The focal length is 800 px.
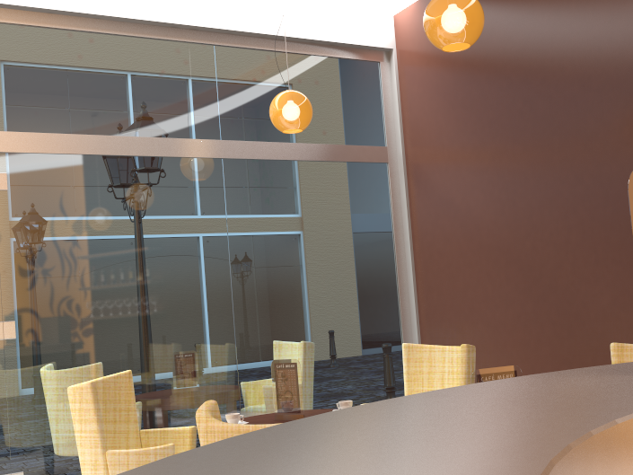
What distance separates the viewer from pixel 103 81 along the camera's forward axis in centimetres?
587

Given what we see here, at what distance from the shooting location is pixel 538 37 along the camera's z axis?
5480mm

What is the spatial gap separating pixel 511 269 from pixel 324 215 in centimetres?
164

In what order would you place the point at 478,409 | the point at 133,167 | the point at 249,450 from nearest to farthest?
the point at 249,450
the point at 478,409
the point at 133,167

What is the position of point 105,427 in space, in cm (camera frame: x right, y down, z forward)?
(-115, 104, 437)

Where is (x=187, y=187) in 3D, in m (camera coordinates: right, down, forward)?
(-0.98, -0.38, 6.07)

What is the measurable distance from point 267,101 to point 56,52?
163 cm

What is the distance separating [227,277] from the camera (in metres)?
6.14

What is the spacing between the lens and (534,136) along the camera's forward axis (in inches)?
218

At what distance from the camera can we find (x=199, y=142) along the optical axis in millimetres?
6156

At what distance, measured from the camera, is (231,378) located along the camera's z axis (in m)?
6.06

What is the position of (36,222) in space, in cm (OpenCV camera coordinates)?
(-191, -10, 553)

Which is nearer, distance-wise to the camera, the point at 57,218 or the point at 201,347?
the point at 57,218

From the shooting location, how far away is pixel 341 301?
260 inches

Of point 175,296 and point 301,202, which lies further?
point 301,202

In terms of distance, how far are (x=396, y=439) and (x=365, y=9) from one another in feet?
20.7

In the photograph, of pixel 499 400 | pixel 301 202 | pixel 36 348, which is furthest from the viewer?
pixel 301 202

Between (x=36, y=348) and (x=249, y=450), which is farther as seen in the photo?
(x=36, y=348)

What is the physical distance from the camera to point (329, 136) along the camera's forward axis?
672cm

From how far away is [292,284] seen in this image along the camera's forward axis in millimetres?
6400

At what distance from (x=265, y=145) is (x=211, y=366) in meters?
1.80

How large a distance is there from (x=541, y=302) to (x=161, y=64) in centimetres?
331

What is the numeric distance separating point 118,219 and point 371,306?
2217mm
